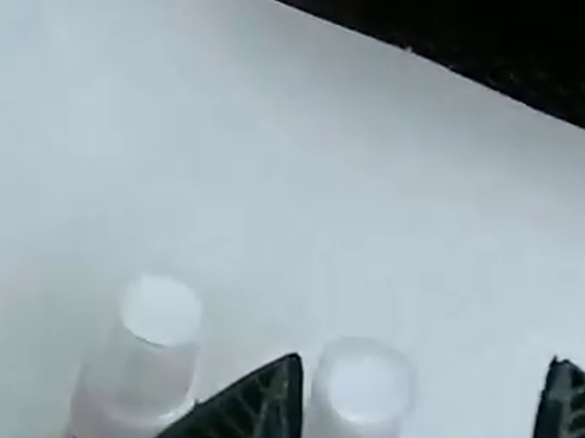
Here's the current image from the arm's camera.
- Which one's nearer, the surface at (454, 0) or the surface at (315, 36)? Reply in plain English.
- The surface at (315, 36), by the look of it.
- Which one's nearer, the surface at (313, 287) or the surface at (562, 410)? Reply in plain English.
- The surface at (562, 410), by the look of it.
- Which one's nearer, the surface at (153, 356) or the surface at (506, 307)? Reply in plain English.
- The surface at (153, 356), by the look of it.
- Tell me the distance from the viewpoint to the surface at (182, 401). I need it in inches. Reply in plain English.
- About 5.7 inches from the camera.
